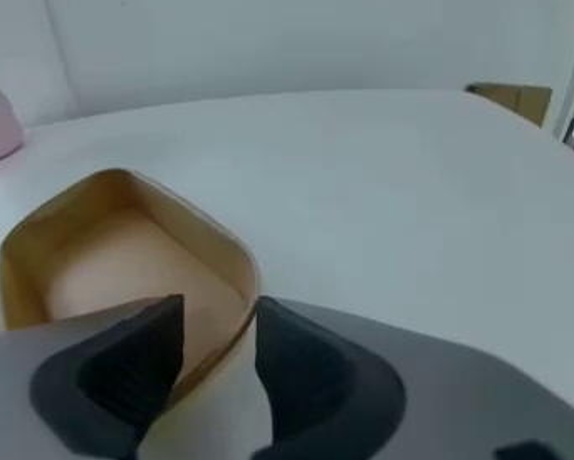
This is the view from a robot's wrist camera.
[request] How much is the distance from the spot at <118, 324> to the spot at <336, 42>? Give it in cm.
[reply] 61.3
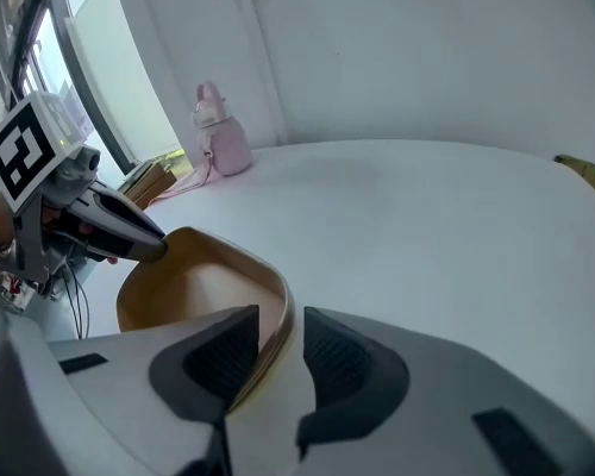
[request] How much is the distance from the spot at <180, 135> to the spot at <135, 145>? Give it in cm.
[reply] 88.5
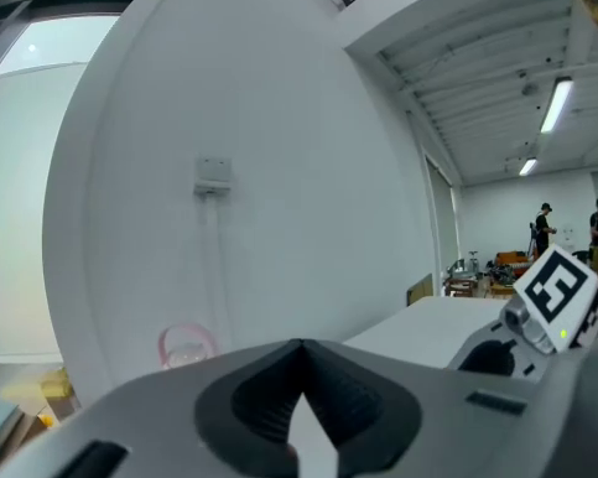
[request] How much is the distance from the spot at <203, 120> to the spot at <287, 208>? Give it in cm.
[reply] 33.8
